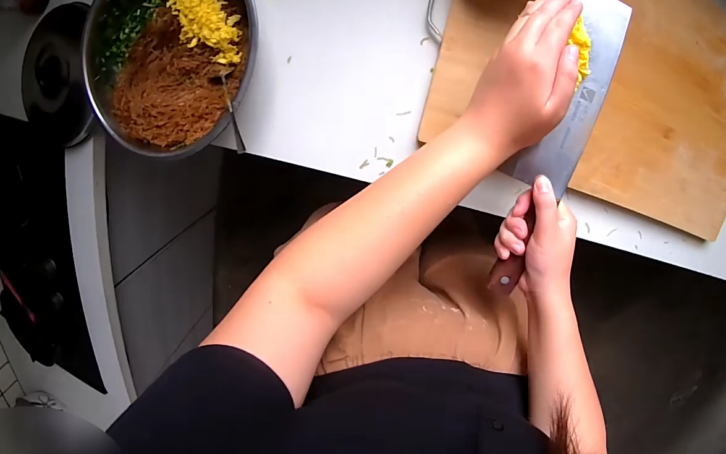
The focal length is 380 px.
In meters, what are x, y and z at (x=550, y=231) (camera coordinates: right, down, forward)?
(0.177, 0.006, 0.329)

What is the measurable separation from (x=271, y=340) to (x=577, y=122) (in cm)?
31.7

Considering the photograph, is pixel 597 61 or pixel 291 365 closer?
pixel 291 365

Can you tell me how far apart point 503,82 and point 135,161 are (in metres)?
0.691

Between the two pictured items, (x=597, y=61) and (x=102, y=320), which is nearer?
(x=597, y=61)

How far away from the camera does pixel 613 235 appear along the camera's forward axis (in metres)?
0.485

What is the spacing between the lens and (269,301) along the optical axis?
0.277 metres

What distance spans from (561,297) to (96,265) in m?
0.758

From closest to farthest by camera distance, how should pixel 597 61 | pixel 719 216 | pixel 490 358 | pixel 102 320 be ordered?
pixel 597 61
pixel 490 358
pixel 719 216
pixel 102 320

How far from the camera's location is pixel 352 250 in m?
0.305

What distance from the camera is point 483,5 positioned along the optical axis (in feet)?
1.236

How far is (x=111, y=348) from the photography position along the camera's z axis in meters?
0.685

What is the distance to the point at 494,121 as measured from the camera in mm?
280

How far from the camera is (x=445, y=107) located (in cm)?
43.5

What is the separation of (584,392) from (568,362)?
0.044m

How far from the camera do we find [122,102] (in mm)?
428

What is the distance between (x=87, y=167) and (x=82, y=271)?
0.235 meters

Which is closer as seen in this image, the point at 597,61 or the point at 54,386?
the point at 597,61

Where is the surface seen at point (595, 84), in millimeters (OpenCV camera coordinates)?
(213, -126, 281)

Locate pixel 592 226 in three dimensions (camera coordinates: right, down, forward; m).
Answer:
(0.338, 0.004, 0.488)

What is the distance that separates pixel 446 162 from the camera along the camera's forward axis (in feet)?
0.990

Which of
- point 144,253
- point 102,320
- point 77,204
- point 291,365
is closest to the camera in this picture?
point 291,365

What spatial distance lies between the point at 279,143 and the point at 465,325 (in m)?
0.326
